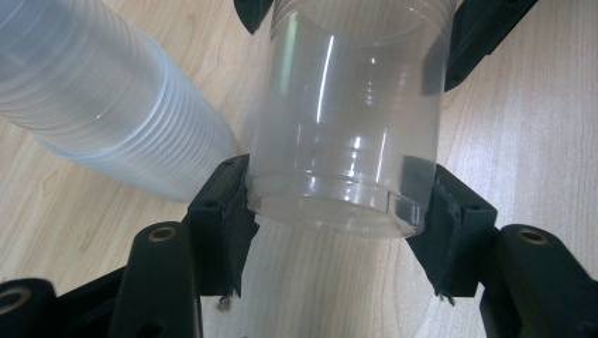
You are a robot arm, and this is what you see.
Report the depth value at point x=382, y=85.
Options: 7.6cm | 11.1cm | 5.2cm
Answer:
7.6cm
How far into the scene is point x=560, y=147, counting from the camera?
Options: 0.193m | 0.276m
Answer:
0.193m
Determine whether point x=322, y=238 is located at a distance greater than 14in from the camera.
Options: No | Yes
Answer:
No
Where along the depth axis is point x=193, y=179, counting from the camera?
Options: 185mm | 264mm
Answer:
185mm
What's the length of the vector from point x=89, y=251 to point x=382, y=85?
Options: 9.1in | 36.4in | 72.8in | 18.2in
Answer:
9.1in
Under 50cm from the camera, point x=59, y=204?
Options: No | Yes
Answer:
Yes
